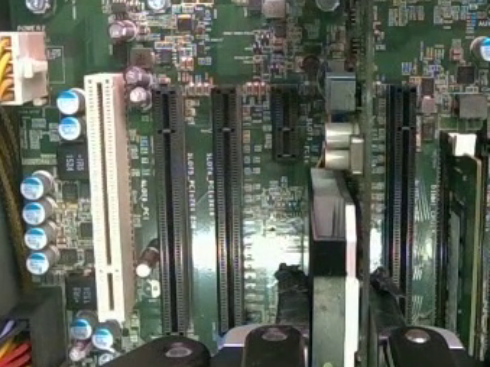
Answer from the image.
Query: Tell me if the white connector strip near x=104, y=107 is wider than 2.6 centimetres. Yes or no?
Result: No.
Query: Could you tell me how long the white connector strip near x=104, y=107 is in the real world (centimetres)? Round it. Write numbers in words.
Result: Nine centimetres.
